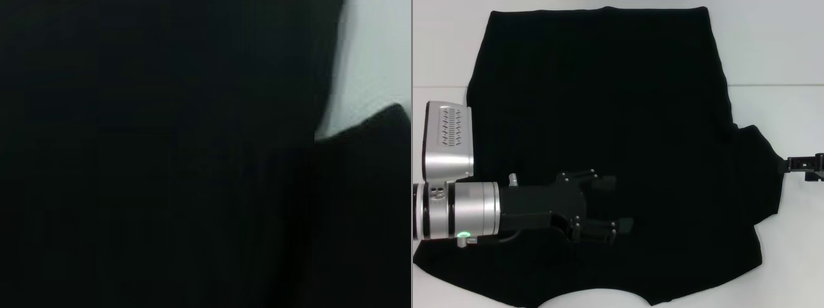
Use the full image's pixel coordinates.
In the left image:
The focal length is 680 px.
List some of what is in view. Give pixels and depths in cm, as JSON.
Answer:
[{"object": "shirt", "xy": [108, 141], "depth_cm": 38.0}]

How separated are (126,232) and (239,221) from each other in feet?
0.222

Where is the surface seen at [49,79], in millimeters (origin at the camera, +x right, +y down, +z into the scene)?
(-100, -48, 445)

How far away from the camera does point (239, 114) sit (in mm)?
332

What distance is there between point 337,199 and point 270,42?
0.101 m

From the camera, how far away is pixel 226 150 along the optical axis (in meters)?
0.326

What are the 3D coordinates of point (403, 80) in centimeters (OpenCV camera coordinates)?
(8.5, -3.2, 28.7)

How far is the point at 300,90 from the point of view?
1.034 ft

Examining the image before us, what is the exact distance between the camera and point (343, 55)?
1.025ft

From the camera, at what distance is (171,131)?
1.162 feet

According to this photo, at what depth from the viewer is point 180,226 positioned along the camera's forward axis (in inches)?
12.66

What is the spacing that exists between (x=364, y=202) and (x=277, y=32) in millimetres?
113

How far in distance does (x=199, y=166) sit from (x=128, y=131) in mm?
61

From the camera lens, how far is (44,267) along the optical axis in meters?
0.364

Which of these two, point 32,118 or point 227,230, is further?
point 32,118

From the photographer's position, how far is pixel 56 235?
371mm

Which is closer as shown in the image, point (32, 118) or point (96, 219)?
point (96, 219)

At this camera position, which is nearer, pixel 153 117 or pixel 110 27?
pixel 153 117
